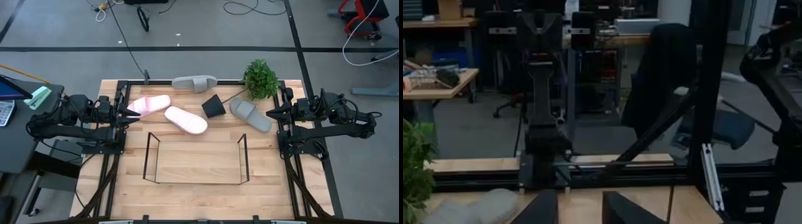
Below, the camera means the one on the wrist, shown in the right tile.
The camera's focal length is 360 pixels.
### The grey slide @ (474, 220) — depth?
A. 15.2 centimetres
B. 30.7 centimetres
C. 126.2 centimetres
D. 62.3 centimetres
D. 62.3 centimetres

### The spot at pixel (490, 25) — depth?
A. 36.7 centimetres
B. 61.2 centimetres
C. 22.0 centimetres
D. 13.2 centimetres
B. 61.2 centimetres

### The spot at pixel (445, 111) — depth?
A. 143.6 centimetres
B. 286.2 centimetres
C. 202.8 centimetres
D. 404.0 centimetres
D. 404.0 centimetres

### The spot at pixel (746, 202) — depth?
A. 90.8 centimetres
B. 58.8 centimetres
A. 90.8 centimetres

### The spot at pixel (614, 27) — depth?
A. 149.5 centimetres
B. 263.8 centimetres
B. 263.8 centimetres

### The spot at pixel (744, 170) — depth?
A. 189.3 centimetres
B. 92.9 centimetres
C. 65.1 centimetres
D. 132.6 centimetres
B. 92.9 centimetres

